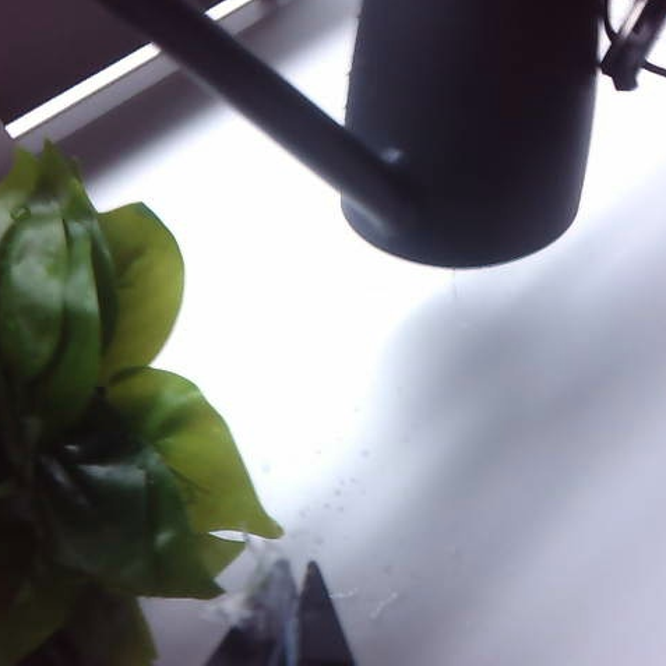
Is the plant near x=71, y=476 still farther away than 5cm along the line the tool tip is pointing?
(A) Yes
(B) No
-> A
Sideways distance, fingertips to the plant near x=71, y=476?
(A) 7.7cm to the left
(B) 7.7cm to the right
-> A
